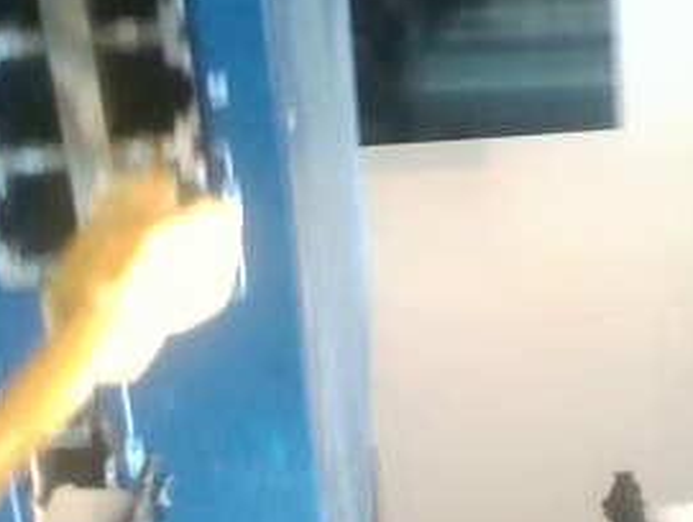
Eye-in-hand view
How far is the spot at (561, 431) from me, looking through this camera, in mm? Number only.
3761
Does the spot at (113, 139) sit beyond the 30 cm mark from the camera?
no
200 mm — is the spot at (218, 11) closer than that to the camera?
yes
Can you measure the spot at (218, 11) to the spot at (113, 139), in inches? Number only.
0.8
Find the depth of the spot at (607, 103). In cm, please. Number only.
333.9
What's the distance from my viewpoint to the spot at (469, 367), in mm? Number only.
3649
